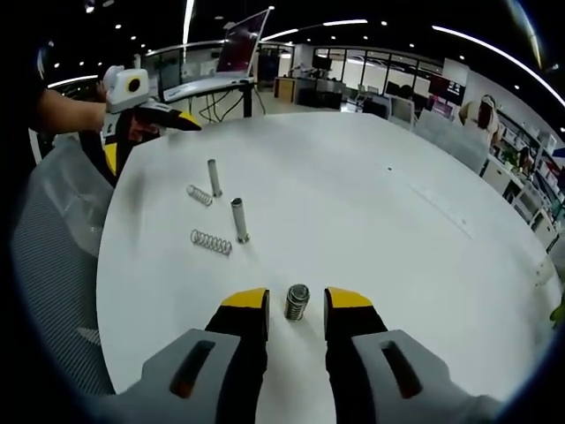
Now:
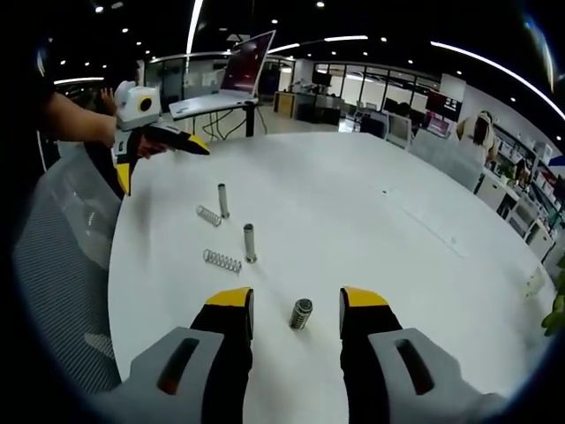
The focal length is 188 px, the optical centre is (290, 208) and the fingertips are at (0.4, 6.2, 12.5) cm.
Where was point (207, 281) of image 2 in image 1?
[197, 266]
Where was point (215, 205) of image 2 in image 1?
[207, 184]
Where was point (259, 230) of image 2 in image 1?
[252, 209]
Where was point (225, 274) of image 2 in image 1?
[214, 257]
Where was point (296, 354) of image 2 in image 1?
[295, 349]
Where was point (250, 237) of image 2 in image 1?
[239, 213]
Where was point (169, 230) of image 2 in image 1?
[160, 211]
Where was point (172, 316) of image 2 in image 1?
[161, 304]
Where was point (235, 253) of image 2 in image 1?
[225, 234]
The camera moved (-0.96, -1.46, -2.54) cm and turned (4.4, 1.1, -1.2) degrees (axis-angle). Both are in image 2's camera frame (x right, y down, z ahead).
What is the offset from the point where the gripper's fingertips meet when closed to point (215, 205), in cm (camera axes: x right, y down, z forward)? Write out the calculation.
Same point in image 1: (207, 184)
Lens distortion: too large to triangulate
Depth ≈ 32.1 cm
Right of the camera ≈ -13.5 cm
Down from the camera ≈ -0.6 cm
Offset = (right, down, depth) - fingertips = (-13.5, -0.6, 32.1) - (0.4, 6.2, 12.5) = (-13.9, -6.8, 19.6) cm
Would closing now pinch that exact spot? no
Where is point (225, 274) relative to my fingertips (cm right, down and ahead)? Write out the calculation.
Same point in image 1: (214, 257)
Lens distortion: small
With the camera's turn undone = (214, 257) rotated by (-4.4, -1.1, 1.2) degrees = (207, 272)
Shift in x = 207 - 225 = -18 px
Pixels from centre = 207 - 290 = -83 px
Depth = (focal length * move right - pixels from centre * move ahead) / shift = (188 * (-0.96) - (-83) * (-2.54)) / (-18) = (-180.48 - 210.82) / (-18) = -391.3 / (-18) = 21.7 cm
Right of the camera ≈ -8.2 cm
Down from the camera ≈ 8.4 cm
Offset = (right, down, depth) - fingertips = (-8.2, 8.4, 21.7) - (0.4, 6.2, 12.5) = (-8.6, 2.2, 9.2) cm
Would closing now pinch that exact spot? no
